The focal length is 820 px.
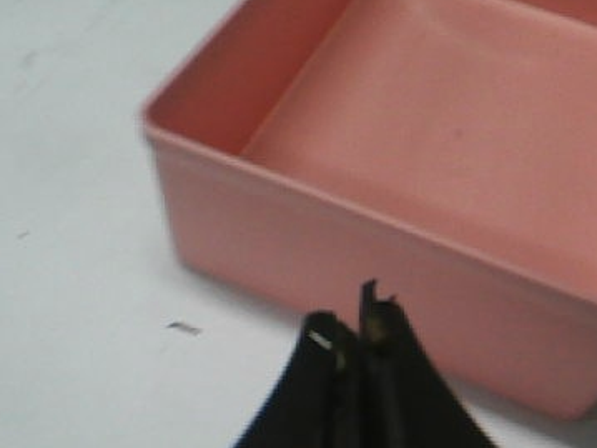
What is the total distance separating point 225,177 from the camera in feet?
1.143

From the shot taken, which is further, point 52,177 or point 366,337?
point 52,177

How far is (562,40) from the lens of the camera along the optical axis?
55.4cm

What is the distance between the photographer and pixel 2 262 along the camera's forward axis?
0.426 meters

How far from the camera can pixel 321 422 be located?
85 mm

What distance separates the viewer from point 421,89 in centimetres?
51.8

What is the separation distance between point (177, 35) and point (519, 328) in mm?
313

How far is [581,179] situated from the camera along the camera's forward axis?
478mm

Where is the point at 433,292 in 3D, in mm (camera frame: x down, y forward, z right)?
(29, 349, 57)

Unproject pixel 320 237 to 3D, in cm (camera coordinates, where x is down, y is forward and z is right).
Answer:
(0.6, 35.3, 0.9)

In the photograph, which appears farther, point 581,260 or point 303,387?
point 581,260

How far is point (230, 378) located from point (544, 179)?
0.717ft

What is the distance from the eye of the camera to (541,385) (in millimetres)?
368

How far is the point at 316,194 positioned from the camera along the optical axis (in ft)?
1.086

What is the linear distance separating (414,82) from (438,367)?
7.94 inches

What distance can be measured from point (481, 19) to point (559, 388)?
11.61 inches

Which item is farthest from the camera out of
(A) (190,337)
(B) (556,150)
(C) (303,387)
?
(B) (556,150)

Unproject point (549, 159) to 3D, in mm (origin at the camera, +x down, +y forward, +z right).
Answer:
(-39, 486, 151)

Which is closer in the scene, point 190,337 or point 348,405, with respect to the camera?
point 348,405

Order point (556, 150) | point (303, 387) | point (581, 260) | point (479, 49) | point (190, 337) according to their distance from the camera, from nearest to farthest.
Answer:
point (303, 387)
point (190, 337)
point (581, 260)
point (556, 150)
point (479, 49)

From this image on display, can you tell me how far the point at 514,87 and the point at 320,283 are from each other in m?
0.224

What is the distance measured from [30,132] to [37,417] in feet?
0.581

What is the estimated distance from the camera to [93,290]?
41.9cm
